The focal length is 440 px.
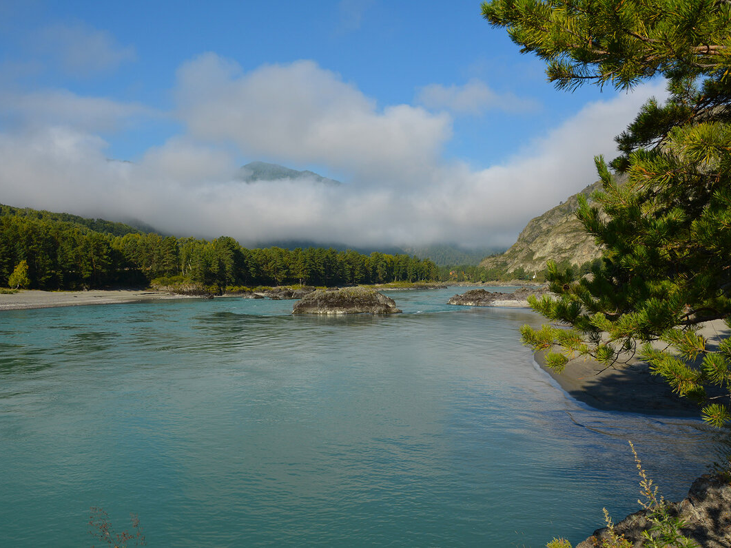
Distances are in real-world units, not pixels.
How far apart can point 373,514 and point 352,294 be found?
2193 inches

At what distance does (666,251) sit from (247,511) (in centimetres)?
989

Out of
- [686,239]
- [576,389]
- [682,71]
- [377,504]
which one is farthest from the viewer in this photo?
[576,389]

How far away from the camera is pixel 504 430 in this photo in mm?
14846

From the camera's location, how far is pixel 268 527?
9.27 metres

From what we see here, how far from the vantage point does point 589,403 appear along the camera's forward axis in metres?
18.1

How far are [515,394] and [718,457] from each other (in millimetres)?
8317

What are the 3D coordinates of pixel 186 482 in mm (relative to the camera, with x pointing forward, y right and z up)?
(11356, -4668, -5429)

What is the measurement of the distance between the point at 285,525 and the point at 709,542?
24.6 ft

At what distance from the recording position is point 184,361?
27.6 metres

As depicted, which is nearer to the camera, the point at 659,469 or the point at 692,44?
the point at 692,44

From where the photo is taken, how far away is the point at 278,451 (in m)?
13.2

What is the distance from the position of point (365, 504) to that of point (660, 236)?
816 cm

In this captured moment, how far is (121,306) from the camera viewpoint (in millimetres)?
79403

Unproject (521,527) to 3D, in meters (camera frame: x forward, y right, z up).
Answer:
(9.18, 3.26, -5.29)

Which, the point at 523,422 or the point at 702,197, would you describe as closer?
the point at 702,197

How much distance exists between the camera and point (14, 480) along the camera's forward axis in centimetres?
1140

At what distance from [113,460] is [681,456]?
1592 centimetres

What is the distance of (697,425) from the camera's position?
14.7 metres

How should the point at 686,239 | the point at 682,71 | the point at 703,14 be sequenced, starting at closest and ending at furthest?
the point at 703,14 < the point at 686,239 < the point at 682,71

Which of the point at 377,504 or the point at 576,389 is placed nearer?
the point at 377,504

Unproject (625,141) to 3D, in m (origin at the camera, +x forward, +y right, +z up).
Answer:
(8.72, 5.13, 2.62)

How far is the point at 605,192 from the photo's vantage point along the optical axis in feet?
26.5
